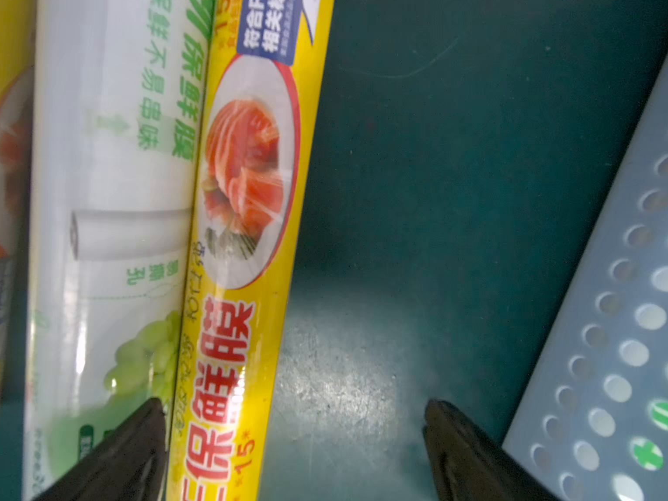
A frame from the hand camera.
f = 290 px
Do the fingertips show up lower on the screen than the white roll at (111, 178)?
yes
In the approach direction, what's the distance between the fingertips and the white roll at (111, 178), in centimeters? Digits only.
2.0
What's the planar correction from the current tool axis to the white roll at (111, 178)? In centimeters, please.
left 5.3, then up 6.8
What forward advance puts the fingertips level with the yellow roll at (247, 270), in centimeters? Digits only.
2.0
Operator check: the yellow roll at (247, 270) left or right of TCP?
left
